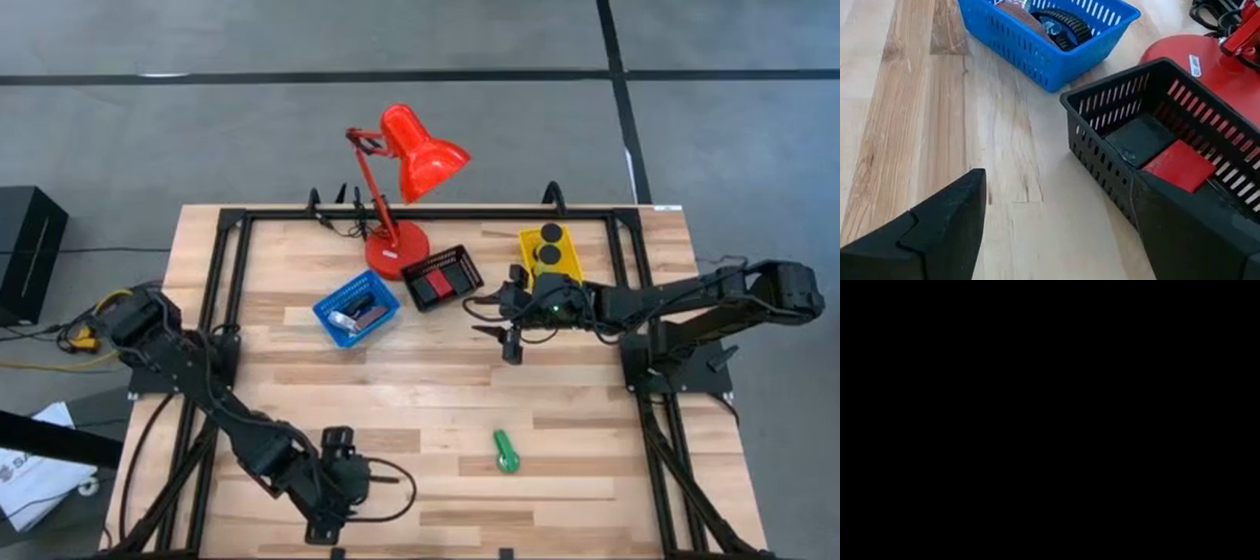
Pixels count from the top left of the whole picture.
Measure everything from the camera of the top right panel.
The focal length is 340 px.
<question>Hey, is the black tray at (1138,139) within 10 centimeters of your fingertips right now?</question>
<answer>Nope</answer>
